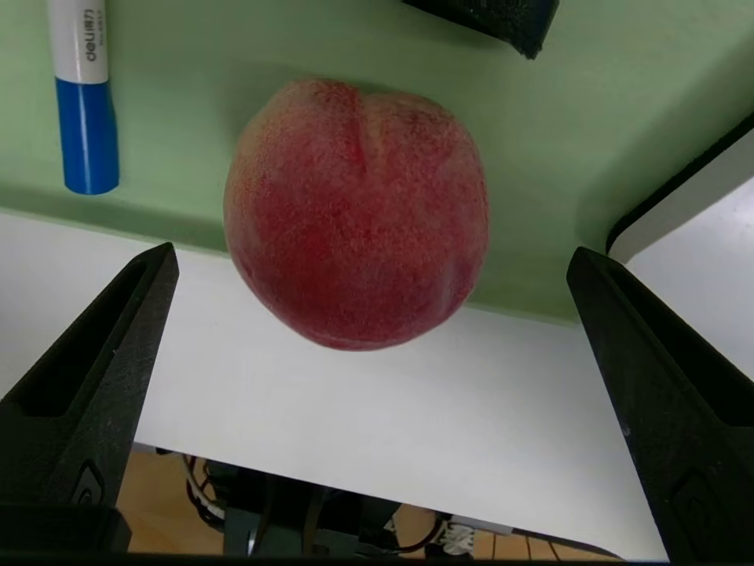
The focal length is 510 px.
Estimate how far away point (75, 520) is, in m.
0.06
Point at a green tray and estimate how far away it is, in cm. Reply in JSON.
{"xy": [590, 119], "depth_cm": 14.9}
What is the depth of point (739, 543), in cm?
6.5
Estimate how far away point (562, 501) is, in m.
0.25
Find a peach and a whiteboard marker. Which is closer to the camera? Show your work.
Peach: at (356, 191), depth ≈ 10.4 cm
Whiteboard marker: at (80, 36), depth ≈ 14.6 cm
Compare the depths: 10.4 < 14.6
Closer to the camera: peach
